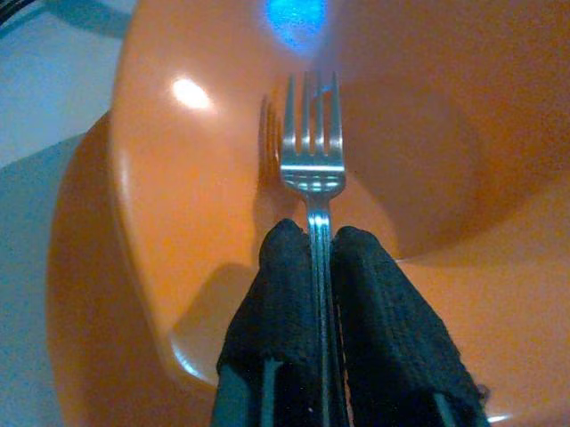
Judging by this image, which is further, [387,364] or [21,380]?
[21,380]

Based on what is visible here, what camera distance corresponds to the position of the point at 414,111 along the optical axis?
0.168 metres

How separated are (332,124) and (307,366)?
0.106m

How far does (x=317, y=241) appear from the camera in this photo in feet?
0.319

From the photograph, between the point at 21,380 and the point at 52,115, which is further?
the point at 52,115

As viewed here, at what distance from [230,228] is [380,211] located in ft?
0.217

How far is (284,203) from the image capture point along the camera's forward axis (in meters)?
0.146

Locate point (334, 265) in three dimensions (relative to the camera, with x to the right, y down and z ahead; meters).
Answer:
(0.011, 0.011, 0.086)

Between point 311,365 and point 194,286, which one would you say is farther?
point 194,286

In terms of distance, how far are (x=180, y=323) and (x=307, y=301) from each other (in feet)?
0.128

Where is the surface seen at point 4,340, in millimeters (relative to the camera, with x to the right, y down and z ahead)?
(-120, 51, 152)

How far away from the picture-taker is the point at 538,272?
11.7cm

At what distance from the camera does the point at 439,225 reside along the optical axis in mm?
151

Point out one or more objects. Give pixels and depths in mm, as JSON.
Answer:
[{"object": "metal fork", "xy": [312, 160], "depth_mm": 132}]

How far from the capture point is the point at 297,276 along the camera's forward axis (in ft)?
0.237

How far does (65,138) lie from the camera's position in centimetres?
20.7

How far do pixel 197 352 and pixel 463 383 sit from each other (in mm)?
58

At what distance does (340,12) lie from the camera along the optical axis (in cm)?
15.8
